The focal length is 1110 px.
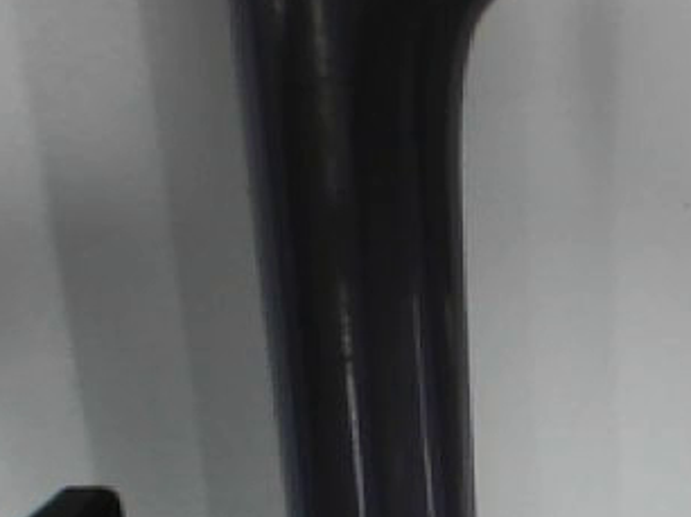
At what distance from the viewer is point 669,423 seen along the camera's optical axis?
207 millimetres

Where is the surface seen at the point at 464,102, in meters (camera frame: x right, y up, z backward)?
(0.020, 0.026, -0.184)

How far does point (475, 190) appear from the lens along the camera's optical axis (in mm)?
189

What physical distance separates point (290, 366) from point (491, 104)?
0.055 metres

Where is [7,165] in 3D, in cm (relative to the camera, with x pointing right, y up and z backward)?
(-5.2, 1.4, -17.7)

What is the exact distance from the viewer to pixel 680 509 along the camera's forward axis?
213mm

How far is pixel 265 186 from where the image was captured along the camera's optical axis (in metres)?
0.181

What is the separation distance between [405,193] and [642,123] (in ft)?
0.143

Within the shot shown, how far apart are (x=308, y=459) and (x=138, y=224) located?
49 mm

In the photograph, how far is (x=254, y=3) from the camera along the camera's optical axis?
17.3 cm

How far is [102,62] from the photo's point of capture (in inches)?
6.87

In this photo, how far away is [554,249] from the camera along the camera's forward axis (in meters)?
0.194

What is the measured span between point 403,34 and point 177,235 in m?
0.049

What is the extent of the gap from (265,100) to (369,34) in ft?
0.063

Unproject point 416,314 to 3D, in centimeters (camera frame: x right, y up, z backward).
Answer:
(1.2, -1.0, -18.8)

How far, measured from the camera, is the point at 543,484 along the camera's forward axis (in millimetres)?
207

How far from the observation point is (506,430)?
0.665 feet
